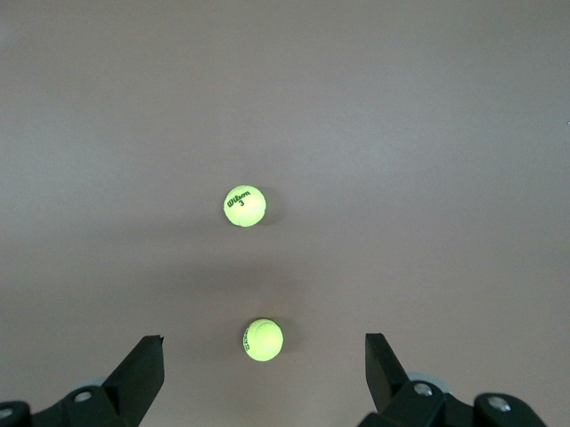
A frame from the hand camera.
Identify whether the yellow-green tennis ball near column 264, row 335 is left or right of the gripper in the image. Left.
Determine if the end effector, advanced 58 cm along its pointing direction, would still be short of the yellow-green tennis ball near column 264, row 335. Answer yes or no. No.
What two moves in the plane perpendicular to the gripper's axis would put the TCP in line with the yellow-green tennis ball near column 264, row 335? Left 2.3 cm, then down 18.3 cm.
